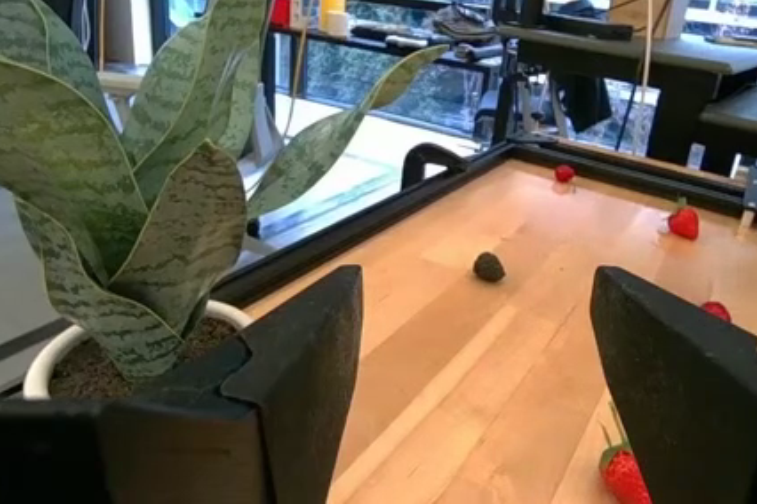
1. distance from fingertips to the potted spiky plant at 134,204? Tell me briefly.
Something like 131mm.
